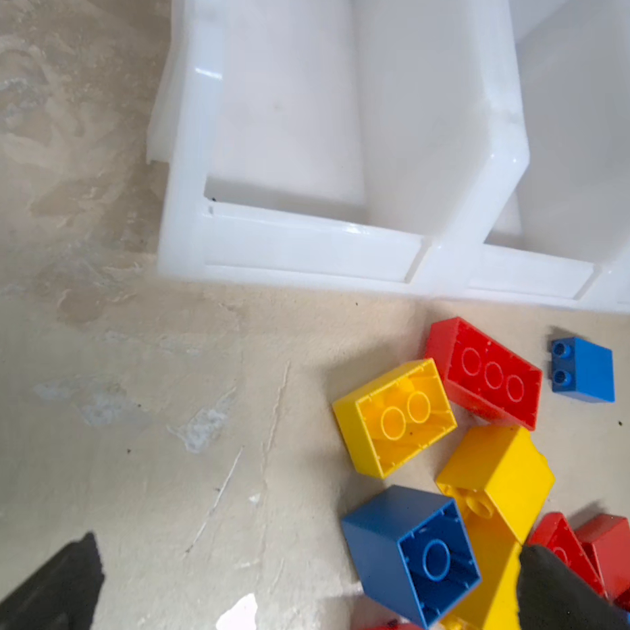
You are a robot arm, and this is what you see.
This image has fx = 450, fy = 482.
If a sheet were pulled sideways across the picture so it covered the yellow brick near (396,414) before the long red lego near (491,380), which side would it come from, right or left? -> left
If I exchange the positions of the long red lego near (491,380) and the yellow brick near (396,414), which way does the long red lego near (491,380) travel in this photo, right or left? -> left
